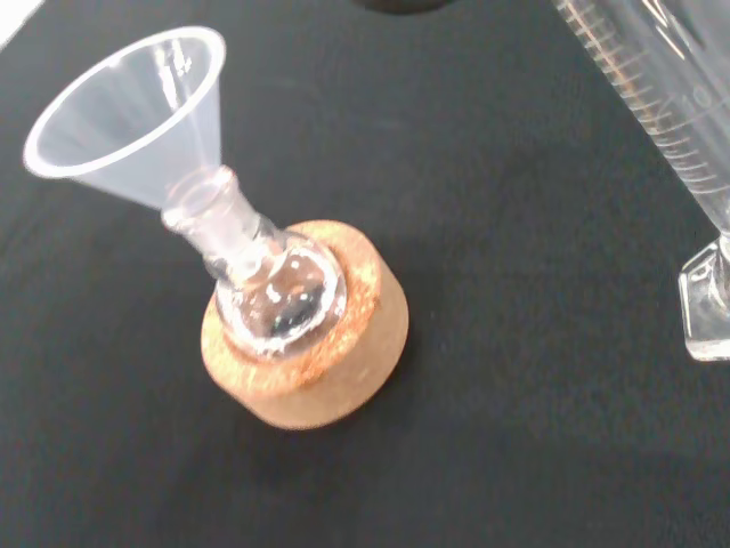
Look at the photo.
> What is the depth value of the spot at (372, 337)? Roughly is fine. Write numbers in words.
ten inches
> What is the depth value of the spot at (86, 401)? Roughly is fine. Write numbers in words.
thirteen inches
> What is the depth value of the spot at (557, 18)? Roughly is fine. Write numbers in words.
fourteen inches
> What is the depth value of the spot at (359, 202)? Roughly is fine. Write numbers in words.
thirteen inches
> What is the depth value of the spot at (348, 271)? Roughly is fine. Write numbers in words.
eleven inches
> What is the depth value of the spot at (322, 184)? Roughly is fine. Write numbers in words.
fourteen inches
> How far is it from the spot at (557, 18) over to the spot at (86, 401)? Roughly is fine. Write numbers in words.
twelve inches
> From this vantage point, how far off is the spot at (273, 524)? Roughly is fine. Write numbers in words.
ten inches
